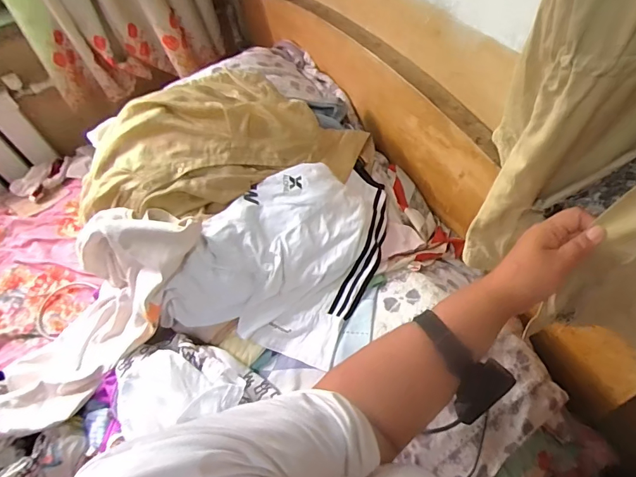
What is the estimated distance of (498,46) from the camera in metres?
0.63

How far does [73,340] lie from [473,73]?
92.1 cm

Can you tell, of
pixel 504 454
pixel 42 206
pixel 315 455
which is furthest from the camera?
pixel 42 206

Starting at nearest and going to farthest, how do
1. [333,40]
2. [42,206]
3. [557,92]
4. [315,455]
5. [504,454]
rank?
[315,455]
[557,92]
[504,454]
[333,40]
[42,206]

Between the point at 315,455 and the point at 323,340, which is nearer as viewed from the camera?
the point at 315,455

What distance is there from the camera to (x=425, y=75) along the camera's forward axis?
78.6cm

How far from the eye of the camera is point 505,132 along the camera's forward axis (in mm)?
563

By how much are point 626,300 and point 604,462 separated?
56.5 centimetres

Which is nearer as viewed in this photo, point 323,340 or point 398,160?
point 323,340

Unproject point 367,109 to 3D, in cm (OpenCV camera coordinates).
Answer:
(11.8, -30.0, 100.6)

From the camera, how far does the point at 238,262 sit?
0.77 m

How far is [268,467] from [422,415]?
0.674 ft

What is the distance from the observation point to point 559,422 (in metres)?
0.70

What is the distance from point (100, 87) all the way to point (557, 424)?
1.45 metres

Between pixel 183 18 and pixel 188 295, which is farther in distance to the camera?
pixel 183 18

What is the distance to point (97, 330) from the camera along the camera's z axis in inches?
35.10

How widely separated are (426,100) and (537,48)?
34.2 cm

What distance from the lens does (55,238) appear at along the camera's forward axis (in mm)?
1168

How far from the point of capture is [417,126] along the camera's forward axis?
844mm

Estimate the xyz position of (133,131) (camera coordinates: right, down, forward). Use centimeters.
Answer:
(-33.5, -19.6, 83.2)

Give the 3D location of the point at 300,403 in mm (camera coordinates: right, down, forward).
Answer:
(-14, 140, 369)

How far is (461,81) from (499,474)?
64.2cm

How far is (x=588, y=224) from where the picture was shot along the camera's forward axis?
0.41 metres
